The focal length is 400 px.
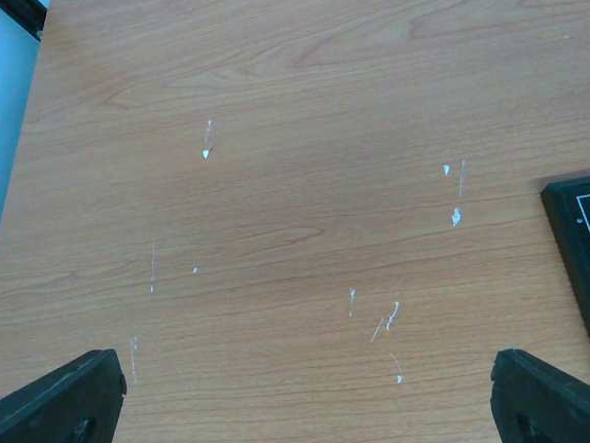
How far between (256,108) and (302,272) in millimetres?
161

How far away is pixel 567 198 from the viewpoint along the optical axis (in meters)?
0.256

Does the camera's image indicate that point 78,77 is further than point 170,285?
Yes

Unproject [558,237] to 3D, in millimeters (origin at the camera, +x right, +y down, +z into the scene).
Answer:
(174, 11, 259)

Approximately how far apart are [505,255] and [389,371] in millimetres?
112

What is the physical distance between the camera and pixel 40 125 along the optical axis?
437 mm

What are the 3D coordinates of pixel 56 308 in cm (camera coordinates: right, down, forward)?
(-20.7, 7.6, 34.8)

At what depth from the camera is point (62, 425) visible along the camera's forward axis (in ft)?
0.240

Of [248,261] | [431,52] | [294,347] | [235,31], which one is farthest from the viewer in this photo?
[235,31]

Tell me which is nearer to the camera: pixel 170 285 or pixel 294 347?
pixel 294 347

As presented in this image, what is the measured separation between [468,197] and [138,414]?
29.2 cm

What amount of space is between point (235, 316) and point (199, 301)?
33 mm

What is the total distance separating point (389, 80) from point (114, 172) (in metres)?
0.266

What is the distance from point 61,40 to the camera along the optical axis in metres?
0.482

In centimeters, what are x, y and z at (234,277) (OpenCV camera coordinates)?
(-4.7, 4.4, 31.6)

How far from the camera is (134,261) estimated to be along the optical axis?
34.4 centimetres

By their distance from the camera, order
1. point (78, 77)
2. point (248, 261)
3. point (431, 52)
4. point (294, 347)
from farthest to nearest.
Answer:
point (78, 77)
point (431, 52)
point (248, 261)
point (294, 347)

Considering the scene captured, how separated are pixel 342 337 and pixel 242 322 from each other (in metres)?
0.077

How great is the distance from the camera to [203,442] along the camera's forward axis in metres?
0.277

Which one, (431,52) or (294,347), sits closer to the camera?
(294,347)

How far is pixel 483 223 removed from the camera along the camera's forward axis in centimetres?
28.1

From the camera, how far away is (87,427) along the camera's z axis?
8.2 cm

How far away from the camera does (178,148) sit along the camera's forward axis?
376 millimetres
